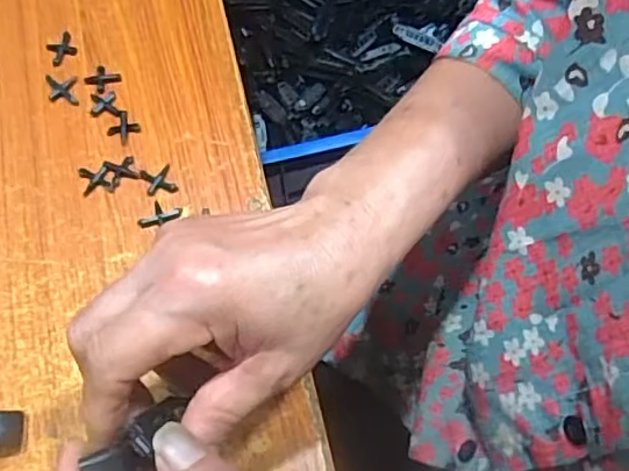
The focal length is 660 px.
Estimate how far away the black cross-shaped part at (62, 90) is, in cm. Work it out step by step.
Edge pixels: (45, 80), (77, 80)
Actual size ~ 1.9 cm
Size in the image = 77 - 45 = 32 px
Distance = focal length * actual size / size in the image = 660 * 1.9 / 32 = 39.2 cm
